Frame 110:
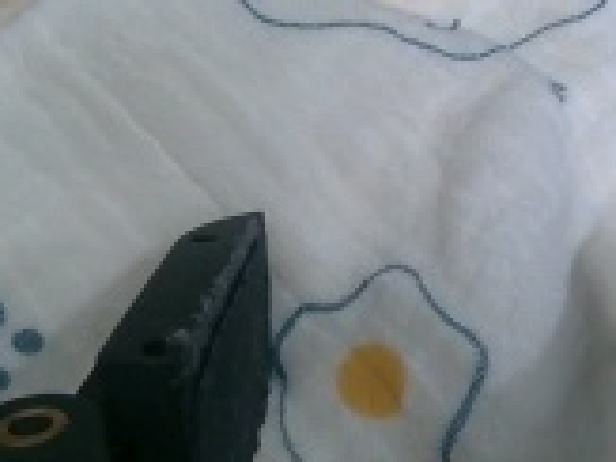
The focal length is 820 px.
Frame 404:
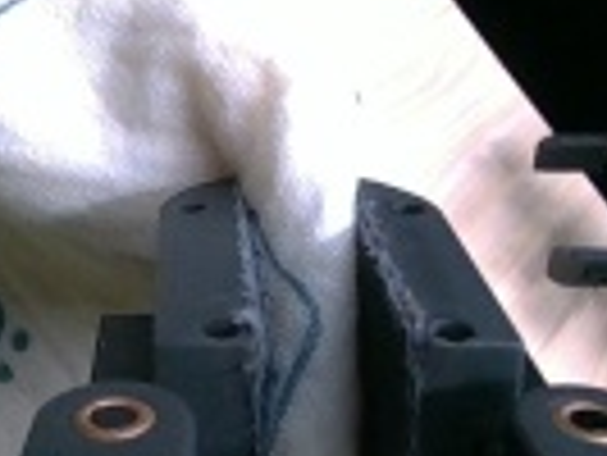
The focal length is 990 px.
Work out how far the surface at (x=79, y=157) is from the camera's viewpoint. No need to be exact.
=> About 4 in
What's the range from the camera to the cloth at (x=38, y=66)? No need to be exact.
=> About 4 in
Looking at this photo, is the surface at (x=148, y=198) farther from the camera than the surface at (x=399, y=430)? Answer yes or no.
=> Yes
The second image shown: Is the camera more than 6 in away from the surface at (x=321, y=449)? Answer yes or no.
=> No
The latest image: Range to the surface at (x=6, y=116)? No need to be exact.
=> About 4 in
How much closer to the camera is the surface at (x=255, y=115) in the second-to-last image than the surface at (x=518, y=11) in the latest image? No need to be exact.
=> 47 in
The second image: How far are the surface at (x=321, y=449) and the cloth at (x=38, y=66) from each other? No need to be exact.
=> About 2 in
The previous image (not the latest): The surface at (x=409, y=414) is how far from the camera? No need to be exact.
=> About 4 in
